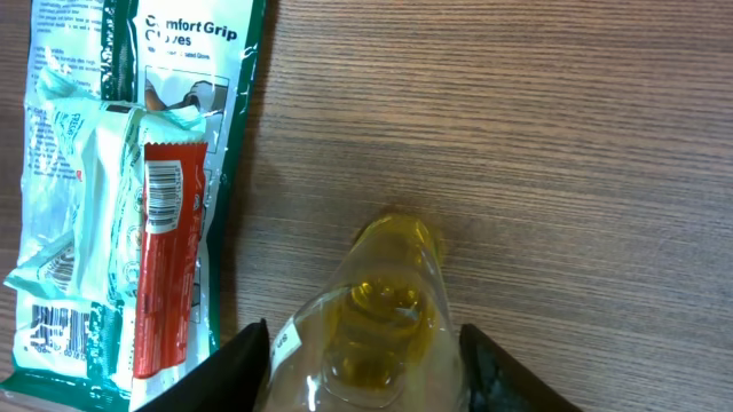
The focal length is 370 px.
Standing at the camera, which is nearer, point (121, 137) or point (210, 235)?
point (121, 137)

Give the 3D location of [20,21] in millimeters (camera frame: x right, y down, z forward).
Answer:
(-203, -109, 219)

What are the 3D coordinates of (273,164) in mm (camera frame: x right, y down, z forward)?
(-49, -23, 204)

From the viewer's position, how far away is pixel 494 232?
0.188m

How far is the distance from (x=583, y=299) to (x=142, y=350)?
0.221 m

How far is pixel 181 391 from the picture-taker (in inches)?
2.37

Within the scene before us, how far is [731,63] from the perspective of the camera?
162 mm

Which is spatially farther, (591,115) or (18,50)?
(18,50)

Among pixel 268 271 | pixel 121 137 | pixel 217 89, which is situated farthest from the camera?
pixel 268 271

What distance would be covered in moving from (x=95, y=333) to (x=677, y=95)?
33.4cm

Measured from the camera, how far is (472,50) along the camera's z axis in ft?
0.588

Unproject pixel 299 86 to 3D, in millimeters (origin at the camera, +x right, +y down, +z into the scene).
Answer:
(-33, -63, 196)

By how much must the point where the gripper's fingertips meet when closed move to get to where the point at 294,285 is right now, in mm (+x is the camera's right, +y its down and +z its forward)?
(-38, 11, 116)

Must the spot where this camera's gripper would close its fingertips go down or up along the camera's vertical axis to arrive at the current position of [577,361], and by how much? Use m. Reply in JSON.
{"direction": "down", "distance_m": 0.045}

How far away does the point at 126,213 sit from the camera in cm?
17.0

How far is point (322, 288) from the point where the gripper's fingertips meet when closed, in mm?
115

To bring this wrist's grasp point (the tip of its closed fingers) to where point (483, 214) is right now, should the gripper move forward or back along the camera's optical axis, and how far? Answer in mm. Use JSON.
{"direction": "forward", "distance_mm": 93}

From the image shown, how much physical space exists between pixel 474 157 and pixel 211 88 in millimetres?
137

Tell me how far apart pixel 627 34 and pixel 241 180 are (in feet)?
0.666

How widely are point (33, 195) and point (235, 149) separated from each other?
0.127 m

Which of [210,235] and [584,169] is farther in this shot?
[210,235]

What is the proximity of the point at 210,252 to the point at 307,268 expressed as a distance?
53 mm

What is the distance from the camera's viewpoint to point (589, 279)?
0.183 meters

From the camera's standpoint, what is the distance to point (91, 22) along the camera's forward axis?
19.4 cm

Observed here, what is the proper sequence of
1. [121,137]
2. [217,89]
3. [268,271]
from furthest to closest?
1. [268,271]
2. [217,89]
3. [121,137]

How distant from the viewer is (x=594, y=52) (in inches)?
6.71

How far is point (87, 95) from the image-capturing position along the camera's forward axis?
18.2cm
